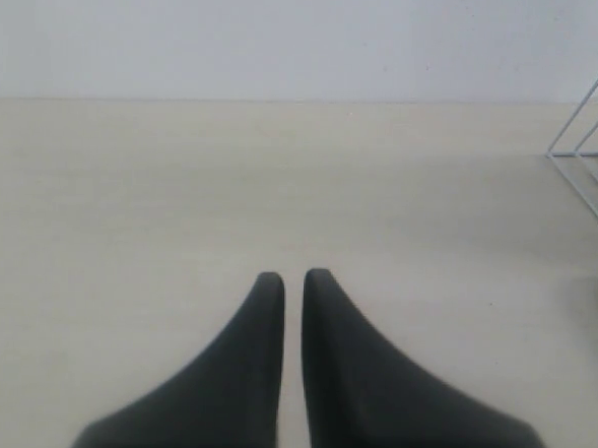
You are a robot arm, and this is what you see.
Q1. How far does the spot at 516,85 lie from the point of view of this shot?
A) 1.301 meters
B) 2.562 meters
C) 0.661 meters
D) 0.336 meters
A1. C

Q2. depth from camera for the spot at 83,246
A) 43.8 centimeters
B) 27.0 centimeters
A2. A

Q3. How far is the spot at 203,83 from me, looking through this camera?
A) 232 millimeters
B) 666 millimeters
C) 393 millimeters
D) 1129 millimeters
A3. B

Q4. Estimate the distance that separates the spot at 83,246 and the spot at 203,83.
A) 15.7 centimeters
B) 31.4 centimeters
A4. B

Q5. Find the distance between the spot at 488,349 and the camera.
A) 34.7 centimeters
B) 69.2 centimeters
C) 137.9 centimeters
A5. A

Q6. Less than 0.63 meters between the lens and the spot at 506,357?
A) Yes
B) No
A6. A

